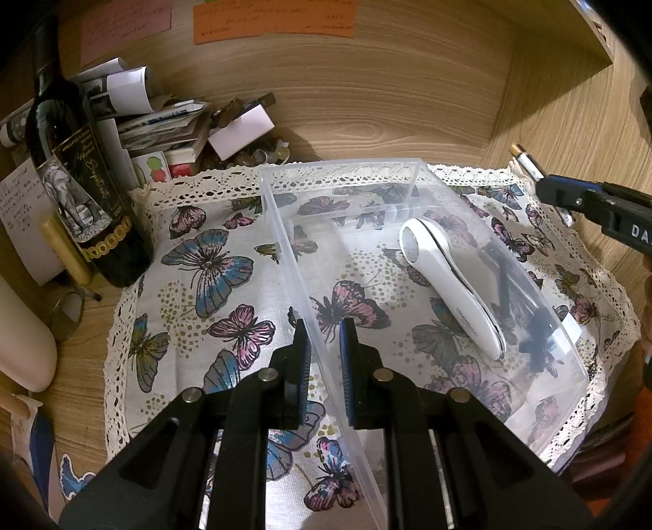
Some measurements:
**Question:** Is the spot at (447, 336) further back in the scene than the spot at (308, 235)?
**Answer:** No

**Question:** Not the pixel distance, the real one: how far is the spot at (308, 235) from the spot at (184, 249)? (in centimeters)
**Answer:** 12.7 centimeters

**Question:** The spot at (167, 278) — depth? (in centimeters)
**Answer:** 20.0 centimeters

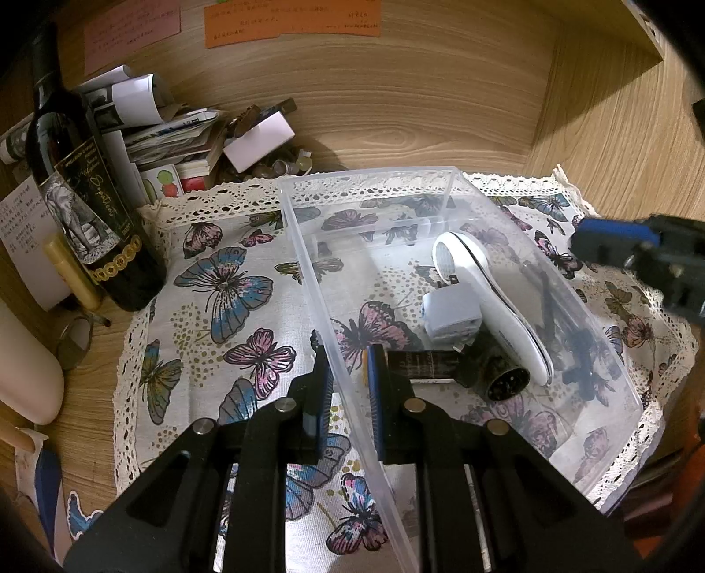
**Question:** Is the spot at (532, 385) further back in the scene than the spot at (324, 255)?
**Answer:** No

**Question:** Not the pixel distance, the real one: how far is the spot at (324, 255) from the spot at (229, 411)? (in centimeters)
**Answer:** 15.4 centimeters

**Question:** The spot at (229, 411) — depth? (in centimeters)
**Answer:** 14.8 centimeters

